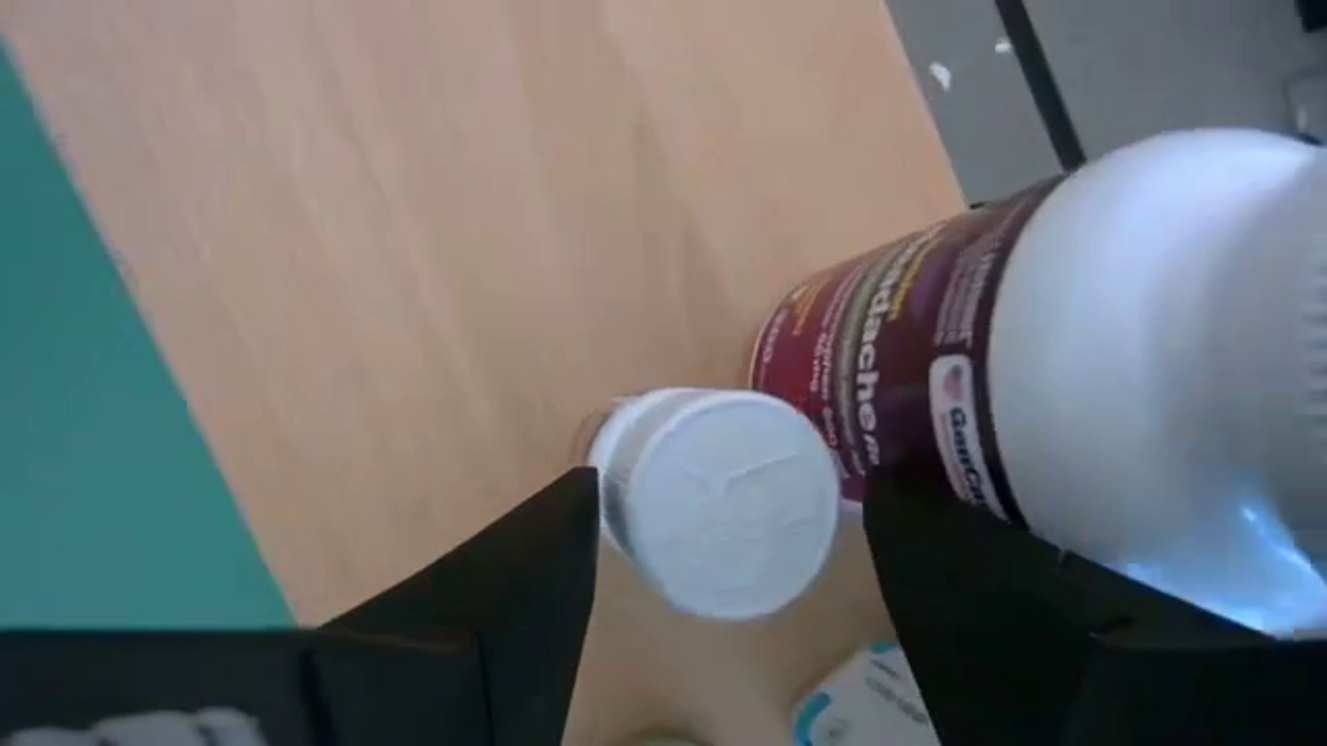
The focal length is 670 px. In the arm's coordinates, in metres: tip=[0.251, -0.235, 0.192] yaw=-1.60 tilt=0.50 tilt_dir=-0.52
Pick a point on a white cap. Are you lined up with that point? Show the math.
White cap: pixel (712, 458)
Spot straight below the gripper: (733, 489)
Offset right in the picture ≈ -0.008 m
Offset up in the picture ≈ 0.006 m
Picture right, in the arm's axes = (cos(yaw), sin(yaw)) = (cos(-1.60), sin(-1.60)) = (-0.029, -1.000)
Picture up, in the arm's axes = (-sin(yaw), cos(yaw)) = (1.000, -0.029)
Move = offset right × picture right + offset up × picture up = -0.008 × (-0.029, -1.000) + 0.006 × (1.000, -0.029) = (0.006, 0.008) m
Target = tip + move = (0.251, -0.235) + (0.006, 0.008) = (0.257, -0.227) m
Length of the move = √(0.006² + 0.008²) = 0.010 m
Lined up (within 0.02 m)? 0.010 < 0.02, so yes
